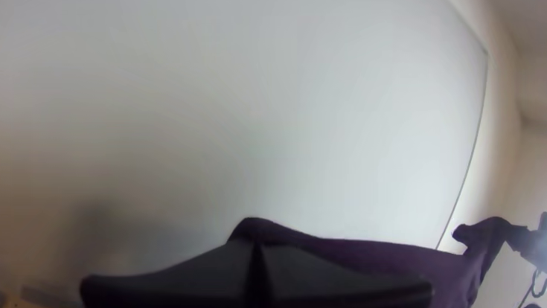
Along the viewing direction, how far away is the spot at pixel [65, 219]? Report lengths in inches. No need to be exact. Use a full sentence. Seen from the camera, the spot at pixel [65, 219] lies at a depth of 16 inches.
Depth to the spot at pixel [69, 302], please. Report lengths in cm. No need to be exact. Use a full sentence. The spot at pixel [69, 302] sits 43 centimeters from the camera.
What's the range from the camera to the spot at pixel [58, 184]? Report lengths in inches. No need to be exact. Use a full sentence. The spot at pixel [58, 184] lies at roughly 16 inches from the camera.
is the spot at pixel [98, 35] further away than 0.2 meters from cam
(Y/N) Y
